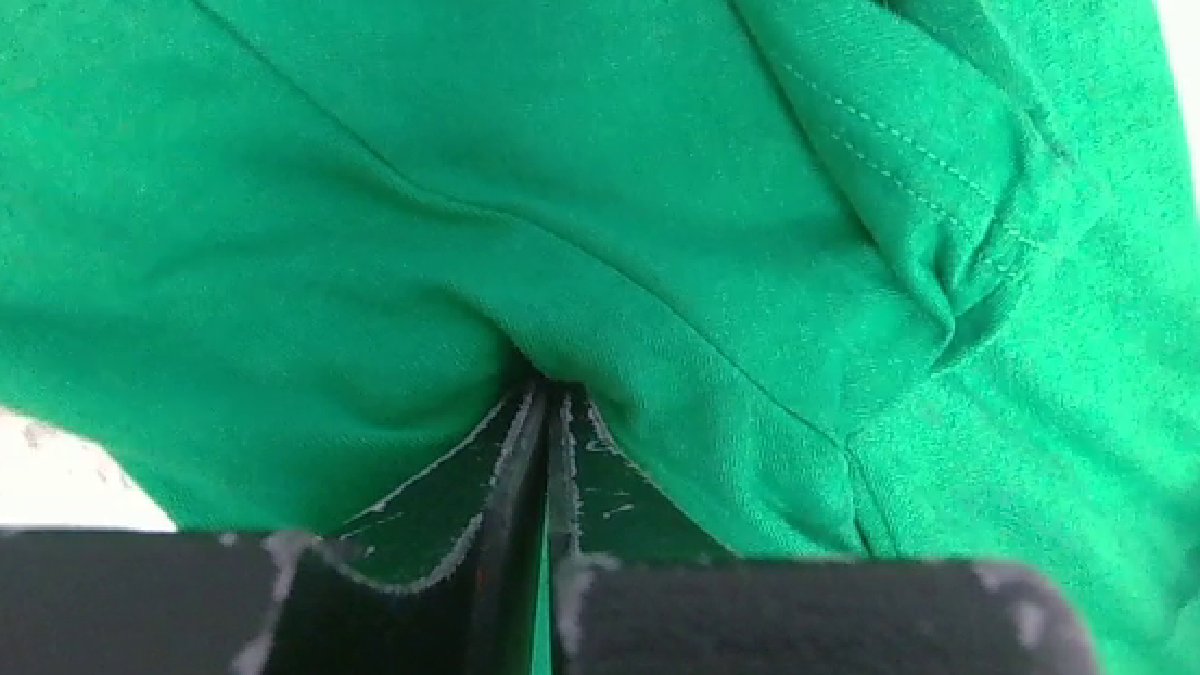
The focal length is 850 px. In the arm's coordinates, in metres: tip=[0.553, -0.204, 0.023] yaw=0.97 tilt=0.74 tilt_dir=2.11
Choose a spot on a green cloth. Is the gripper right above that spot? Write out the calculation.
Green cloth: at (330, 96)
Spot straight below the gripper: (546, 392)
Gap right in the image ≈ -0.034 m
Gap up in the image ≈ 0.050 m
Image right, in the arm's axes = (cos(yaw), sin(yaw)) = (cos(0.97), sin(0.97)) = (0.565, 0.825)
Image up, in the arm's axes = (-sin(yaw), cos(yaw)) = (-0.825, 0.565)
Move = gap right * image right + gap up * image up = -0.034 * (0.565, 0.825) + 0.050 * (-0.825, 0.565) = (-0.060, 0.000) m
New position = tip + move = (0.553, -0.204) + (-0.060, 0.000) = (0.493, -0.204) m
Distance to move = sqrt((-0.060)^2 + 0.000^2) = 0.060 m
Lined up (within 0.02 m)? 0.060 >= 0.02, so no
